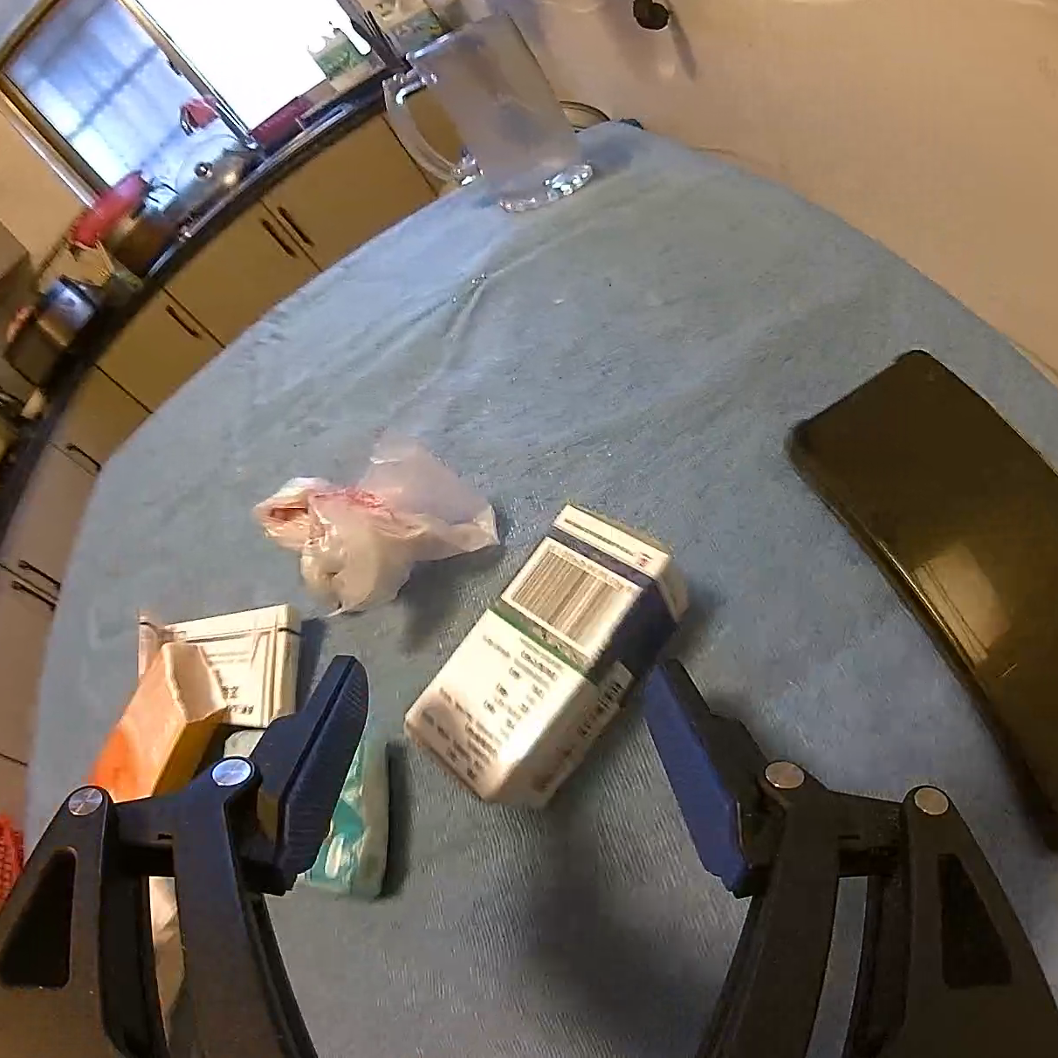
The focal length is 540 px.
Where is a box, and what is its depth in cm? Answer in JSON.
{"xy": [536, 681], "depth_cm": 12.8}
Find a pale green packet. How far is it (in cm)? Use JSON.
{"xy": [351, 862], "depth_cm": 13.8}
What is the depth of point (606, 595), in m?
0.13
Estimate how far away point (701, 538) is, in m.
0.17
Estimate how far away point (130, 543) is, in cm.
37.2
